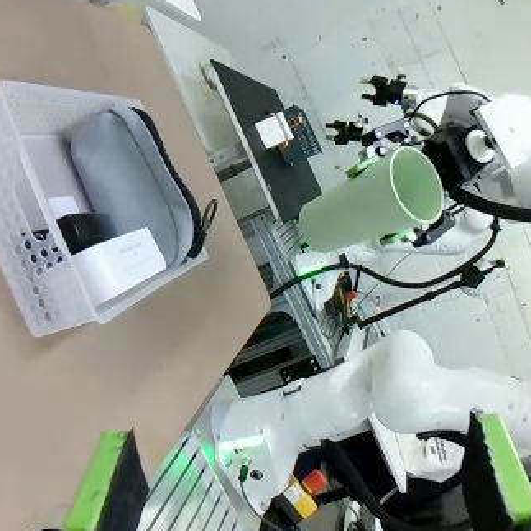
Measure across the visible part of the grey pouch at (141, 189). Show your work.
Physical size ~ 19.5 cm
Opposite edges: (86, 118), (193, 256)
Size in the image = sqrt((193 - 86)**2 + (256 - 118)**2) = 175 px
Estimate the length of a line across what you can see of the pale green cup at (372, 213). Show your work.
Physical size ~ 7.2 cm
Opposite edges: (361, 174), (379, 237)
Size in the image = sqrt((379 - 361)**2 + (237 - 174)**2) = 66 px
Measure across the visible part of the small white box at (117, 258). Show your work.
Physical size ~ 4.5 cm
Opposite edges: (109, 241), (131, 286)
Size in the image = sqrt((131 - 109)**2 + (286 - 241)**2) = 50 px
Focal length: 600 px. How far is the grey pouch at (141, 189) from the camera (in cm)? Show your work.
Distance = focal length * physical size / size in the image = 600 * 19.5 / 175 = 66.9 cm
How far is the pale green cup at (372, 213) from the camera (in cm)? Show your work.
Distance = focal length * physical size / size in the image = 600 * 7.2 / 66 = 65.5 cm
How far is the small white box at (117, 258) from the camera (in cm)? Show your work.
Distance = focal length * physical size / size in the image = 600 * 4.5 / 50 = 54.0 cm
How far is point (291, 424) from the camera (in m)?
0.962
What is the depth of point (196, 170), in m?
1.044
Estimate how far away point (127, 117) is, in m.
0.638
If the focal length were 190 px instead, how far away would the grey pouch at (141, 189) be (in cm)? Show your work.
Distance = focal length * physical size / size in the image = 190 * 19.5 / 175 = 21.2 cm
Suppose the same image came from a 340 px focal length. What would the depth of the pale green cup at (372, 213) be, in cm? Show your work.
Distance = focal length * physical size / size in the image = 340 * 7.2 / 66 = 37.1 cm
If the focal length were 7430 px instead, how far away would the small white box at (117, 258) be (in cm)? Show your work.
Distance = focal length * physical size / size in the image = 7430 * 4.5 / 50 = 668.7 cm
